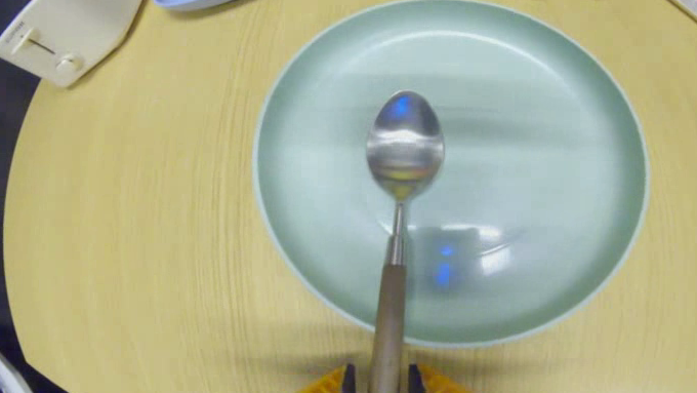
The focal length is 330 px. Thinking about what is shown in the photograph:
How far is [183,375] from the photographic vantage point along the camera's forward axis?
0.542ft

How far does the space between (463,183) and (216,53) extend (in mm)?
210

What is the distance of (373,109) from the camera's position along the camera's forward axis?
0.565 ft

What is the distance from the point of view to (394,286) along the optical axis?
125 mm

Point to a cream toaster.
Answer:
[71, 13]

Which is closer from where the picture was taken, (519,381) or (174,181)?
(519,381)

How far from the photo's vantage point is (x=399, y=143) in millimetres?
158

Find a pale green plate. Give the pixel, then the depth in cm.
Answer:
(547, 95), 15.6 cm

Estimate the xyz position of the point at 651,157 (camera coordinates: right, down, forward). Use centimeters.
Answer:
(18.7, -3.5, 14.0)

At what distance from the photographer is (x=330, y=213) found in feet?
0.529

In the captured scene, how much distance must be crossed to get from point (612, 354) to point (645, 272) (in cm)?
5.8

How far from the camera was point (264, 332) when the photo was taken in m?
0.162

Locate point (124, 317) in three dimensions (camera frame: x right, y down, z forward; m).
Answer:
(-0.169, 0.093, 0.183)

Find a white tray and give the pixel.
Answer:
(694, 7)

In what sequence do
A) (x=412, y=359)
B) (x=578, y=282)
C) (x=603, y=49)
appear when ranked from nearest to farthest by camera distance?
(x=578, y=282), (x=412, y=359), (x=603, y=49)

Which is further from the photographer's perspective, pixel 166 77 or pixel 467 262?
pixel 166 77

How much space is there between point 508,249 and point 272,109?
141 millimetres

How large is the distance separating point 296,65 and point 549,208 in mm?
157

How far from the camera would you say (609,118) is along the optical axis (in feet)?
0.448

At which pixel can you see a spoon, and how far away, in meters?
(399,188), 0.155 meters

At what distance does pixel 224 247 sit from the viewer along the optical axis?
177mm
